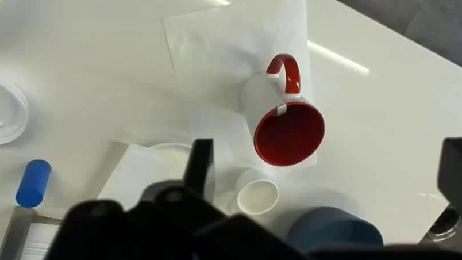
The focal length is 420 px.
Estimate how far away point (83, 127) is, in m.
0.540
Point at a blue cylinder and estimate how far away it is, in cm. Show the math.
Position in the image: (31, 192)
Opposite edges: (26, 207), (41, 160)
Size in the image = √((41 - 26)² + (207 - 160)²) = 49 px
Actual size ≈ 6.2 cm
Depth = focal length × actual size / size in the image = 420 × 6.2 / 49 = 53.1 cm
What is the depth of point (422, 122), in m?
0.676
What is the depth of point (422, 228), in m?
0.795
